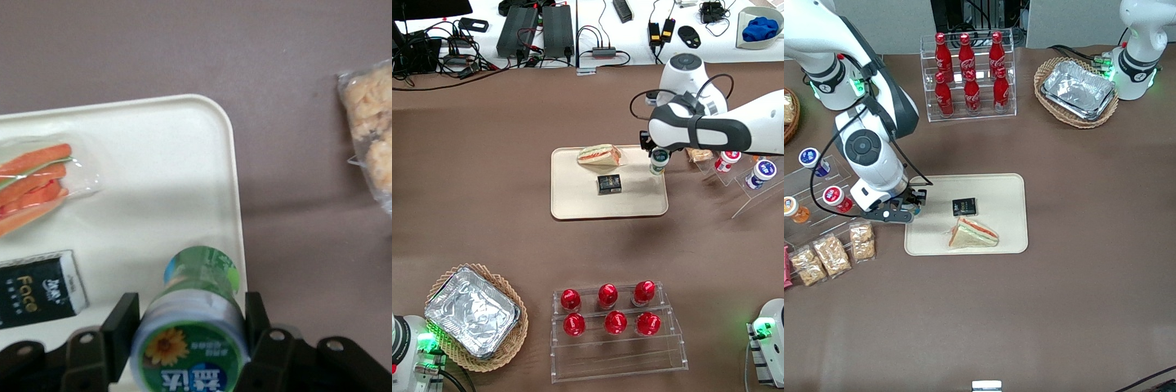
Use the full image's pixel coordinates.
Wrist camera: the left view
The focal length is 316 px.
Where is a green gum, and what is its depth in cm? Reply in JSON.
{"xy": [190, 327], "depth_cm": 13.2}
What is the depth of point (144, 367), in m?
0.14
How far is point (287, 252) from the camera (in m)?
0.28
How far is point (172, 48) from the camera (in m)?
0.26
